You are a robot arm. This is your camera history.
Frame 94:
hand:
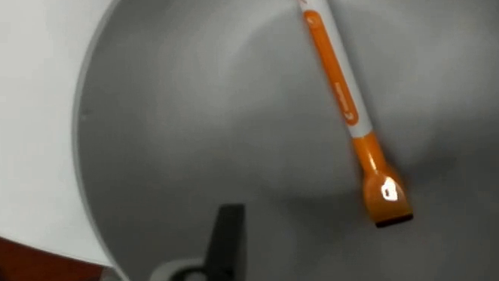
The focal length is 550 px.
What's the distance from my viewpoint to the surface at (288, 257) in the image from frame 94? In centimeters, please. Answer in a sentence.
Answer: By my estimate, the surface at (288, 257) in the image from frame 94 is 22.1 centimeters from the camera.
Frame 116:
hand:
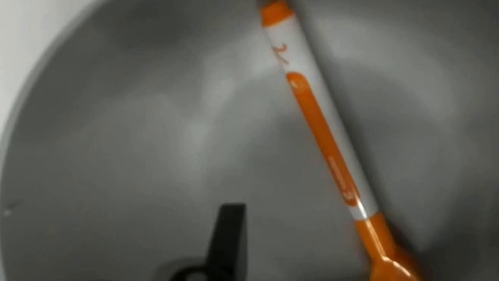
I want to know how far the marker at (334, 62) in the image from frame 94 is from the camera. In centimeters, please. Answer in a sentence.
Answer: The marker at (334, 62) in the image from frame 94 has a depth from the camera of 20.5 centimeters.
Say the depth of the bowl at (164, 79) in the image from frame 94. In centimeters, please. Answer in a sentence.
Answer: The bowl at (164, 79) in the image from frame 94 is at a depth of 20.5 centimeters.
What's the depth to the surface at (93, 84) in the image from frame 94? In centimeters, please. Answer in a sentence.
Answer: The distance between the lens and the surface at (93, 84) in the image from frame 94 is 17.6 centimeters.
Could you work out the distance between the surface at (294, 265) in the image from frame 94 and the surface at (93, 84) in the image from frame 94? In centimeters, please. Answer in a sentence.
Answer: Between the surface at (294, 265) in the image from frame 94 and the surface at (93, 84) in the image from frame 94, the distance is 10.3 centimeters.
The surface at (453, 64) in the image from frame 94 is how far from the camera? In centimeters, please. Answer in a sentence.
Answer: The estimated depth of the surface at (453, 64) in the image from frame 94 from the camera is 21.2 centimeters.
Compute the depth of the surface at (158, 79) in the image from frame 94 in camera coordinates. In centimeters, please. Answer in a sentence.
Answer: From where the picture was taken, the surface at (158, 79) in the image from frame 94 is about 20.3 centimeters away.
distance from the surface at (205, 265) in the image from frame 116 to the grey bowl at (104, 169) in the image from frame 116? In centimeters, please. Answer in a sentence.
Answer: Measured point to point, the surface at (205, 265) in the image from frame 116 and the grey bowl at (104, 169) in the image from frame 116 are 5.7 centimeters apart.
